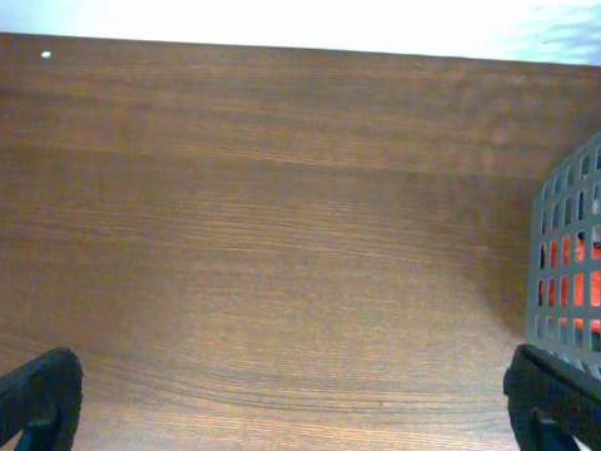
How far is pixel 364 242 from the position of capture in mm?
451

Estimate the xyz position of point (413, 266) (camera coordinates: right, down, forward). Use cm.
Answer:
(12.4, 4.5, 44.4)

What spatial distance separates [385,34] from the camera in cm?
46.2

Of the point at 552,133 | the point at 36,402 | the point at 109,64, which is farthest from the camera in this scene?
the point at 109,64

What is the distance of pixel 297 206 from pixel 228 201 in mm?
79

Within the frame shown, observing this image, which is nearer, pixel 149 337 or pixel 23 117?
pixel 149 337

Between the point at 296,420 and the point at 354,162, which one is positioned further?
the point at 354,162

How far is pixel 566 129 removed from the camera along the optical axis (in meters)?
0.467

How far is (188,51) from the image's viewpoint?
50.4cm

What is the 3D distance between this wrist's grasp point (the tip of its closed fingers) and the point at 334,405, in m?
0.360

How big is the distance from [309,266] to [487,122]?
269 millimetres

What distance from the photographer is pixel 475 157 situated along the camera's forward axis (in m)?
0.464

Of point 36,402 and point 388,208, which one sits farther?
point 388,208

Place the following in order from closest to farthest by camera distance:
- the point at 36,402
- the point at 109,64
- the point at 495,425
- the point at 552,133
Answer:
the point at 36,402 < the point at 495,425 < the point at 552,133 < the point at 109,64

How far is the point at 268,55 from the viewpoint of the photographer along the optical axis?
1.637 feet

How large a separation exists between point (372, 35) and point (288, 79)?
109mm

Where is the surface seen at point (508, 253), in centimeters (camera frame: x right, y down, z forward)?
(23.1, 3.1, 44.2)

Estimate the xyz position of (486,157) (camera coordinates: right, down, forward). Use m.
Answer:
(0.215, -0.079, 0.464)

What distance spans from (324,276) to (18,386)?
1.247 feet

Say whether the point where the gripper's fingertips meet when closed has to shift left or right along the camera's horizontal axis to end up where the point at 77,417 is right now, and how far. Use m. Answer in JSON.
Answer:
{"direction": "left", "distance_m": 0.049}

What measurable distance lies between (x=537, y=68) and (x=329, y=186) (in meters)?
0.293

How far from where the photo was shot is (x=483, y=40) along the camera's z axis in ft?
1.499

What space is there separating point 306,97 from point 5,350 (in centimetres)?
43.7

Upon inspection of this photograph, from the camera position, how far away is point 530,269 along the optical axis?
43.4cm

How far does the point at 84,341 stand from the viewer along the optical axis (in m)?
0.441

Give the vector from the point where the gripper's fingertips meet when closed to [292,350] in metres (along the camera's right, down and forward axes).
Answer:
(-0.010, 0.098, 0.336)

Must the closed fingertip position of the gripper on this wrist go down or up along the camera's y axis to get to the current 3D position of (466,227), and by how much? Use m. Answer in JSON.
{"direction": "up", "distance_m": 0.032}
